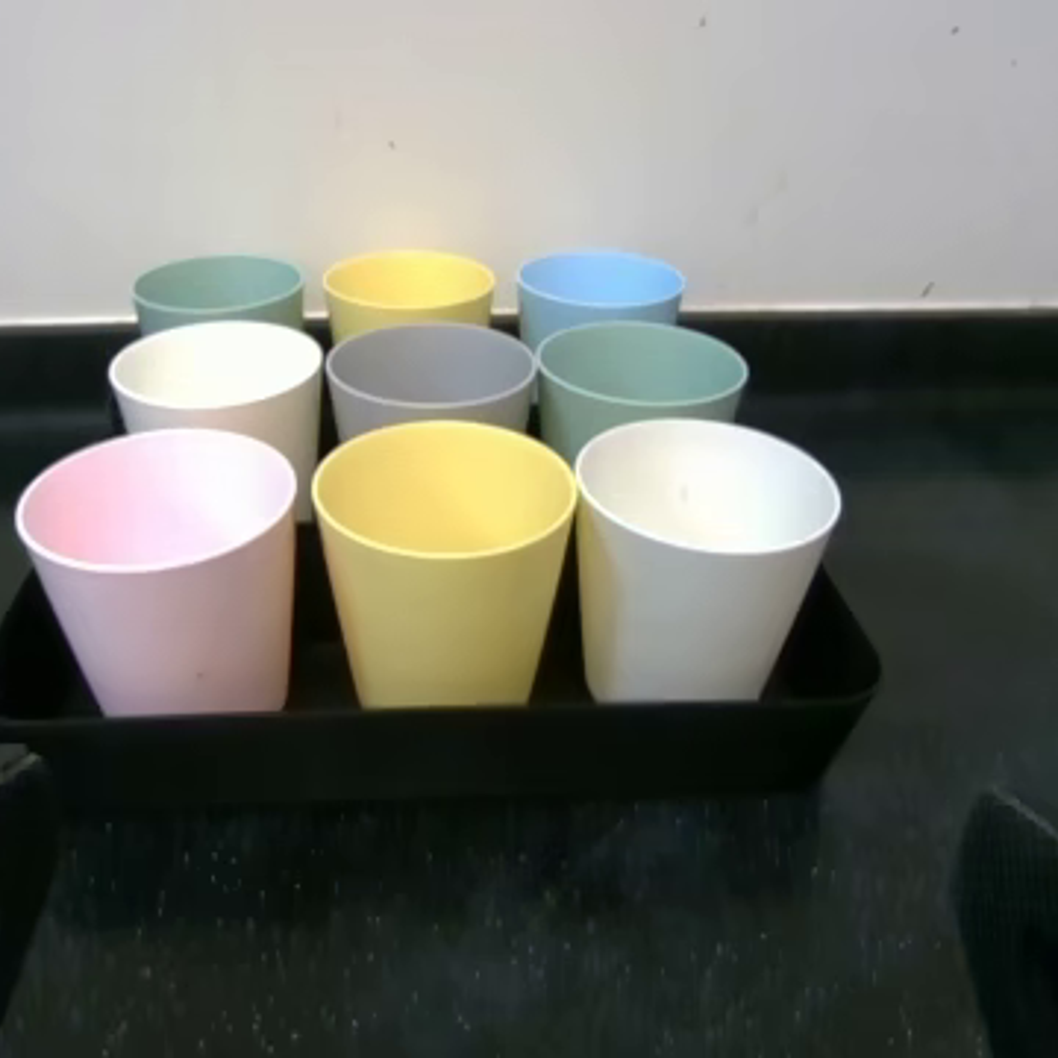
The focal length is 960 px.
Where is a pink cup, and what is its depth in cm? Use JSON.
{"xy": [154, 518], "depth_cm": 30.1}
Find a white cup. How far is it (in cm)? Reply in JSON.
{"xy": [706, 498], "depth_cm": 31.3}
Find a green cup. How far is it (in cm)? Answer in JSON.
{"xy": [630, 371], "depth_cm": 39.7}
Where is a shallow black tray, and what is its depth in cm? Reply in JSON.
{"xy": [330, 750], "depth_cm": 27.7}
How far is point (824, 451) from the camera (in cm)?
49.9
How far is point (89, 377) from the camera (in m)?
0.499
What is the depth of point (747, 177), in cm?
47.8
